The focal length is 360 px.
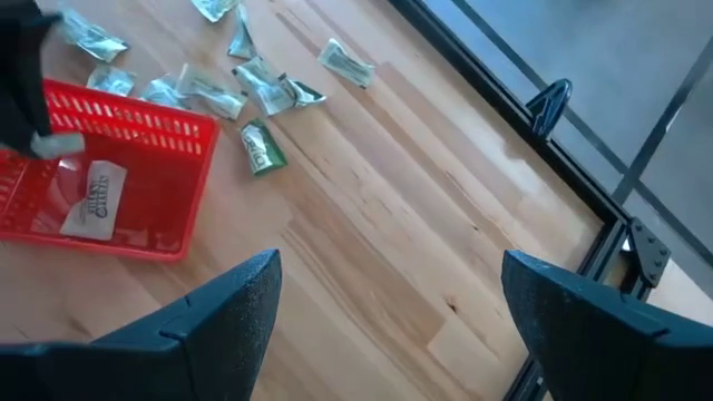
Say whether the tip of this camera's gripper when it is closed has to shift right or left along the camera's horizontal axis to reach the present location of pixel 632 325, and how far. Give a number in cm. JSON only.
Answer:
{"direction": "right", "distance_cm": 3.7}

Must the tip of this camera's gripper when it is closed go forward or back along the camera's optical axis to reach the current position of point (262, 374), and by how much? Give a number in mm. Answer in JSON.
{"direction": "forward", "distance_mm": 173}

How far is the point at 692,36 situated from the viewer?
231.7 cm

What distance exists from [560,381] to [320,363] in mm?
249

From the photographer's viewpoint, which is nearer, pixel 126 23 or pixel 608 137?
pixel 126 23

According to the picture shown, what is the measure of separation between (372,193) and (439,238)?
82mm

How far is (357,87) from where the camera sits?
396 millimetres

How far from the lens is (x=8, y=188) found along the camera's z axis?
0.268m

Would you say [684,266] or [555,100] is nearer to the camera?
[555,100]

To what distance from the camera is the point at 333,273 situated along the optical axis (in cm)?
32.5

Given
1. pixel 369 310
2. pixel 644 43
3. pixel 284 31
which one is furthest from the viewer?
pixel 644 43

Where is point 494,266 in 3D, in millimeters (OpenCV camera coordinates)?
(137, 68, 376)

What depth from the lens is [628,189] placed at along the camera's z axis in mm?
1688

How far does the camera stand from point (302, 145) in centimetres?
35.5

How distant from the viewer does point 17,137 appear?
7.64 inches

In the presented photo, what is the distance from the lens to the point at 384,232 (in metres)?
0.352

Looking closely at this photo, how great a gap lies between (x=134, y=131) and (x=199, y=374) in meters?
0.288

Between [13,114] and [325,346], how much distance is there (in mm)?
254

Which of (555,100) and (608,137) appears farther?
(608,137)

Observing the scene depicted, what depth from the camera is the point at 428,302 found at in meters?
0.342

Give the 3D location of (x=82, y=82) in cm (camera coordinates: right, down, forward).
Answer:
(-24.2, -10.3, 31.1)

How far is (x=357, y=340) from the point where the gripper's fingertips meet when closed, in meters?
0.227

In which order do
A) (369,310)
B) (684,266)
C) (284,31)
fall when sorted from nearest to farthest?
1. (369,310)
2. (284,31)
3. (684,266)

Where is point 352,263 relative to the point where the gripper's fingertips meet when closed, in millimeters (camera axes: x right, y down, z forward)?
(-20, 38, 224)

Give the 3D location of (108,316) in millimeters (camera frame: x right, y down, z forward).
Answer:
(-187, 85, 264)

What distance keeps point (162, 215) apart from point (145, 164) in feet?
0.157
